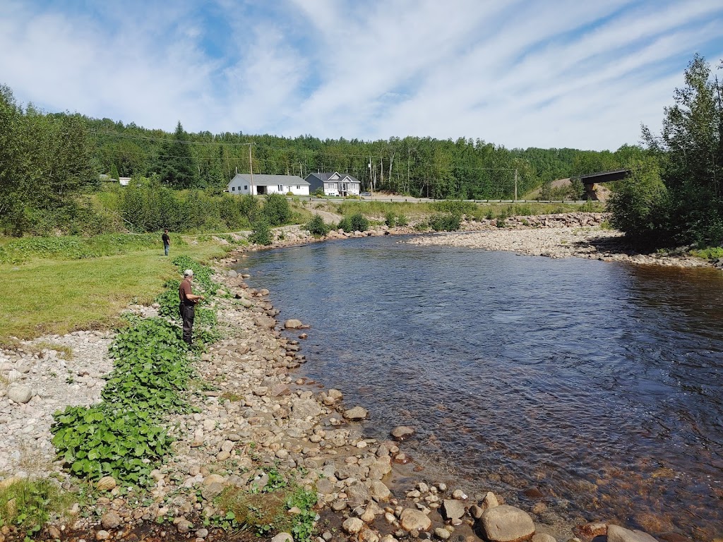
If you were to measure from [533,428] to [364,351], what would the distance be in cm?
790

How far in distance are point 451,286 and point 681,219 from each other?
26.5 meters

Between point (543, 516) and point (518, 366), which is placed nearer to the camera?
point (543, 516)

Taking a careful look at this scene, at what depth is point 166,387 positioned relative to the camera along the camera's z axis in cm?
1202

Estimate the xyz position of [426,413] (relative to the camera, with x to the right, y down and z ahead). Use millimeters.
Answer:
(1904, 4168, 12906)

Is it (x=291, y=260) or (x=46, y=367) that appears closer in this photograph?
(x=46, y=367)

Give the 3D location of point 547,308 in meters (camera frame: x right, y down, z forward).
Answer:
(10.14, 2.06, 24.12)

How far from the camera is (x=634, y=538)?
759cm

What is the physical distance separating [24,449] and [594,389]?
1512cm

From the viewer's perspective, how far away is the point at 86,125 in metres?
56.8

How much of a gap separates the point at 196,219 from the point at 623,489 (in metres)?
62.3

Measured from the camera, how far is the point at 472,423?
12297 millimetres

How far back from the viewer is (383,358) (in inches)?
688

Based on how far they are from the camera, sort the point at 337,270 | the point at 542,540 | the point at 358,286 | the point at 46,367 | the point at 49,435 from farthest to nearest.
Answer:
the point at 337,270, the point at 358,286, the point at 46,367, the point at 49,435, the point at 542,540

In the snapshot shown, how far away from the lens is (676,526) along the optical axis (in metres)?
8.32

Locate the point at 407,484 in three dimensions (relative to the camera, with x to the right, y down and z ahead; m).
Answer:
(1.01, 4.65, 9.65)

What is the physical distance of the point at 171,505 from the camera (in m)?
8.36

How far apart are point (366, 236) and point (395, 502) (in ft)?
221

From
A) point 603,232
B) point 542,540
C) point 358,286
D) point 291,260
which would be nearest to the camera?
point 542,540

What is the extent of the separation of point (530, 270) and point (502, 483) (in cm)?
2987

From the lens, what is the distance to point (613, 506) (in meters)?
8.90

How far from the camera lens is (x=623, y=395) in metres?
13.7

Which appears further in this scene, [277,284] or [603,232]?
[603,232]
